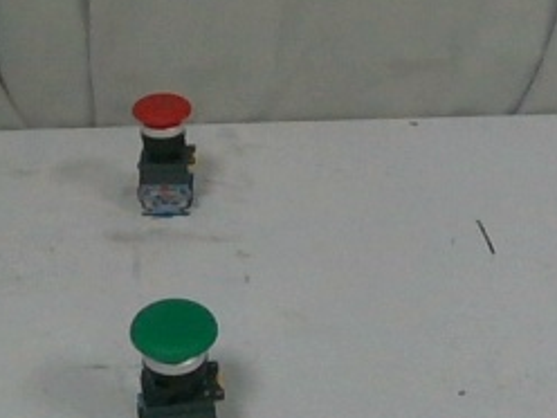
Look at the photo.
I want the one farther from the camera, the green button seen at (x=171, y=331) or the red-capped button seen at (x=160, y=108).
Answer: red-capped button
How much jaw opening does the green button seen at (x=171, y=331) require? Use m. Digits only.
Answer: 0.037
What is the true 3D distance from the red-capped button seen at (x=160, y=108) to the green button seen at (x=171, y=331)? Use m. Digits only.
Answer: 0.222
